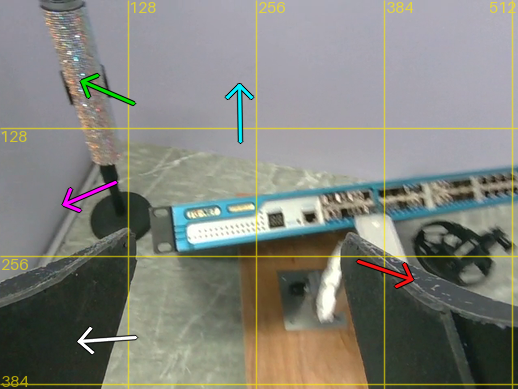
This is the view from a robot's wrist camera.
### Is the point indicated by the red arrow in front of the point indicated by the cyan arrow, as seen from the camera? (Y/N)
Y

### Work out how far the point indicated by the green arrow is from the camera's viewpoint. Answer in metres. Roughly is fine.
0.36 m

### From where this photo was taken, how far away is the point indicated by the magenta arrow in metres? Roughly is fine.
0.65 m

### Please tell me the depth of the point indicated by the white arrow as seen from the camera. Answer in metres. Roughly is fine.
0.10 m

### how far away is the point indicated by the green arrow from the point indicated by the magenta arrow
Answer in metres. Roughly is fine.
0.37 m

